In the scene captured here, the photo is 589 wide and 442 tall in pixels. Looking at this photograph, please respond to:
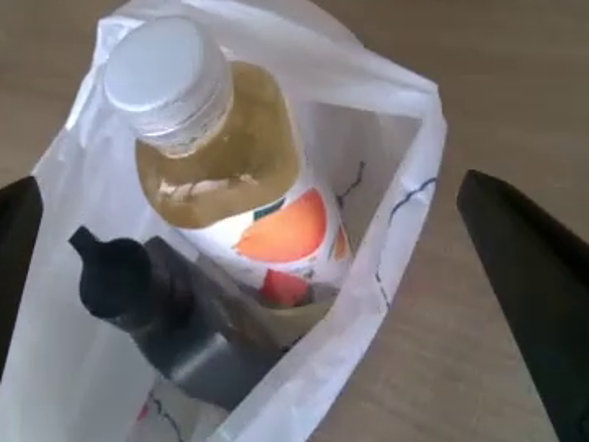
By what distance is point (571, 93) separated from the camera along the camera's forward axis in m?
0.325

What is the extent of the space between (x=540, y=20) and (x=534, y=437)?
24.4 cm

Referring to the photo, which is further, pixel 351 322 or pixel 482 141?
pixel 482 141

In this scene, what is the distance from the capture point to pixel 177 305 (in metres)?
0.204

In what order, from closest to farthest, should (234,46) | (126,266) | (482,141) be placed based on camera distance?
1. (126,266)
2. (234,46)
3. (482,141)

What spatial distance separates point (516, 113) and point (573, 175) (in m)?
0.050

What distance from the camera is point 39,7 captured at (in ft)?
1.670

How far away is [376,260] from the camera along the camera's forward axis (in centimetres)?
22.5

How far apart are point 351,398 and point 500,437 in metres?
0.066

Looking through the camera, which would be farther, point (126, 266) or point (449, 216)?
point (449, 216)

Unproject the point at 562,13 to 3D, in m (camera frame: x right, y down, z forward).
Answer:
(0.158, -0.125, 0.348)

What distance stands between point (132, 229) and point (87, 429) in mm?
121

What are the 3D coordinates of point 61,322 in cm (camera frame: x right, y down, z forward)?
(-14.3, 6.2, 30.8)

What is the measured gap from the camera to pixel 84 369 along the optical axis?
30.0 cm

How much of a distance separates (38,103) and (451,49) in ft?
1.125

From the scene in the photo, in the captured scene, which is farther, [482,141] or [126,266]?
[482,141]

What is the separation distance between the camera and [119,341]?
304mm

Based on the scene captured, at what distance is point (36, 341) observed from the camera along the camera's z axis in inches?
11.73

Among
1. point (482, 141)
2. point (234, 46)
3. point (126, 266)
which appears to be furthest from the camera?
point (482, 141)

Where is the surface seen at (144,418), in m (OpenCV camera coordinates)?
(-0.085, 0.112, 0.292)

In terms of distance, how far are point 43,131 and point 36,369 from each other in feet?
0.749

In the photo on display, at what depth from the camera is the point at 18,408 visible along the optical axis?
0.271 m

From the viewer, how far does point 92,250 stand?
0.195 metres
